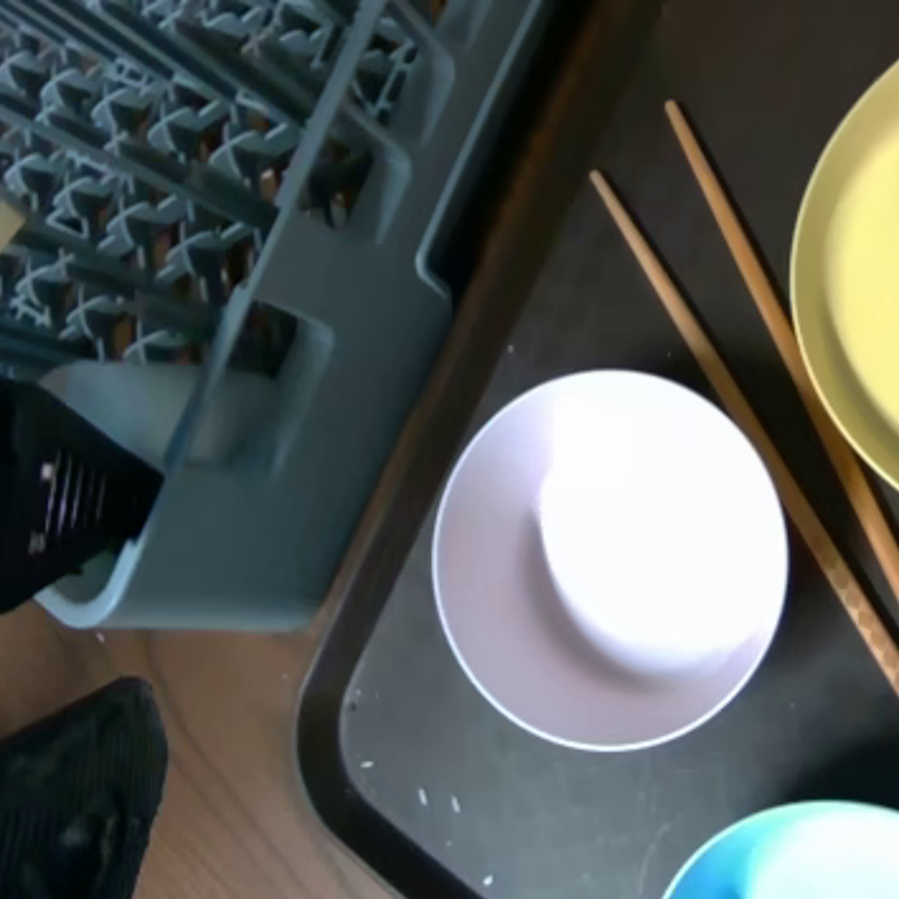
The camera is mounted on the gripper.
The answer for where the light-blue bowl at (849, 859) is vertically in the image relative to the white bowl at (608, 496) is down.
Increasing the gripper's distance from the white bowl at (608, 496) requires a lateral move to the left.
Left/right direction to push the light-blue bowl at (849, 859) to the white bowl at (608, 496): left.
